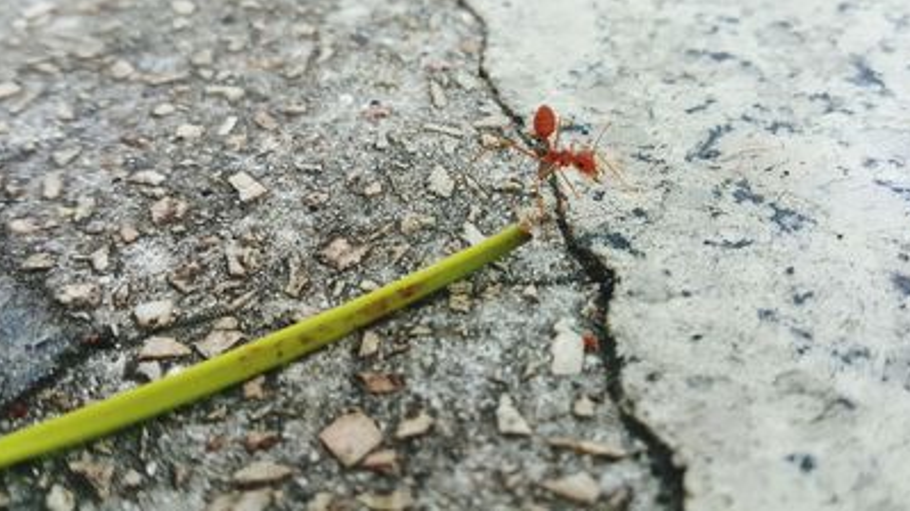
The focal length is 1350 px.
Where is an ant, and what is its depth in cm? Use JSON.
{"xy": [559, 153], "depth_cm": 11.1}
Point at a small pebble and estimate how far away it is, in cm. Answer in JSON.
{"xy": [587, 448], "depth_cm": 9.2}
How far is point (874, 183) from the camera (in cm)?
11.0
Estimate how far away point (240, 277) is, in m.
0.105
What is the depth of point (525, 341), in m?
0.099
